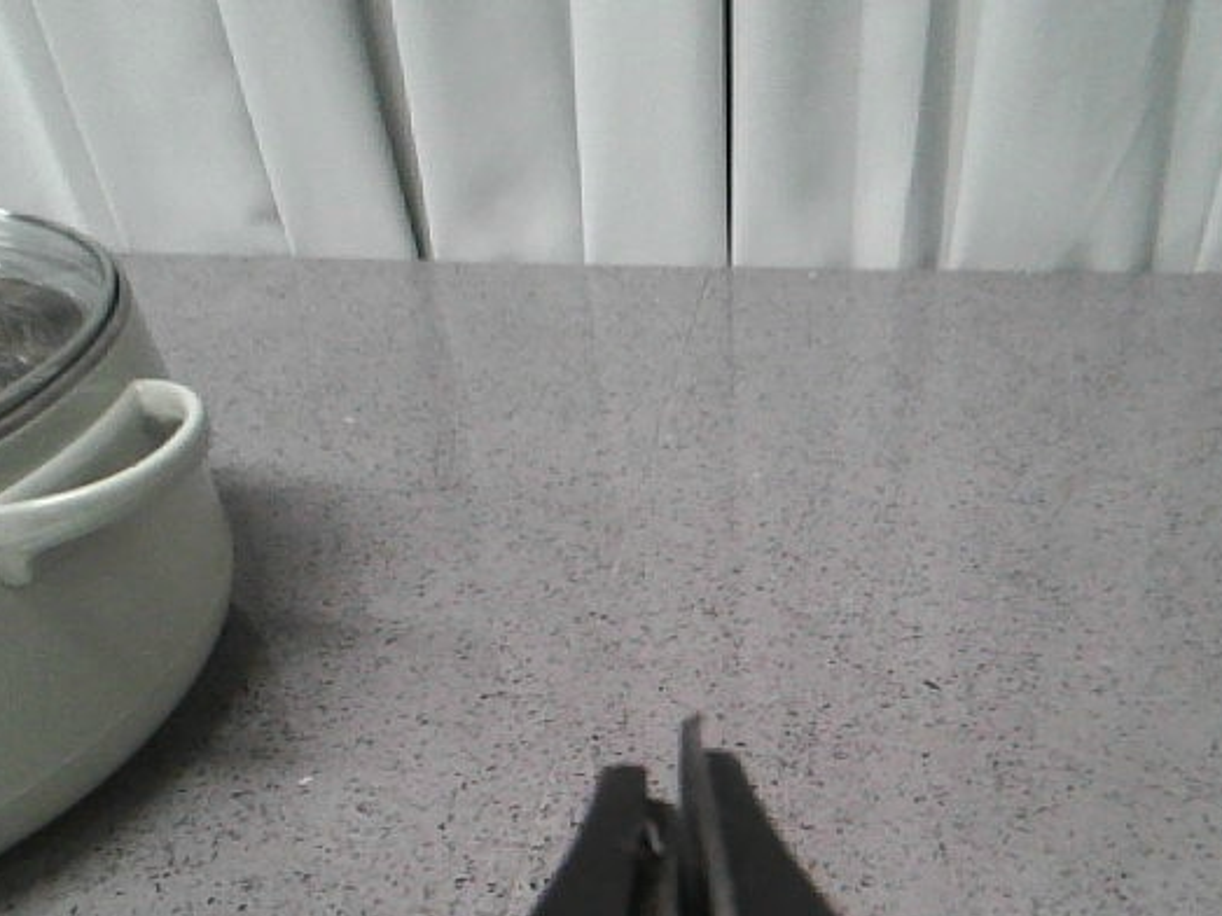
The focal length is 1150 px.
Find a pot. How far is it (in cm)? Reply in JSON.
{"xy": [68, 531], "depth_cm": 29.6}
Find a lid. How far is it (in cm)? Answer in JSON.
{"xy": [22, 267], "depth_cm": 41.4}
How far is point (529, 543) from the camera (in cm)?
47.8
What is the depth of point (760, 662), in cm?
41.1
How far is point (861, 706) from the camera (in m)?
0.391
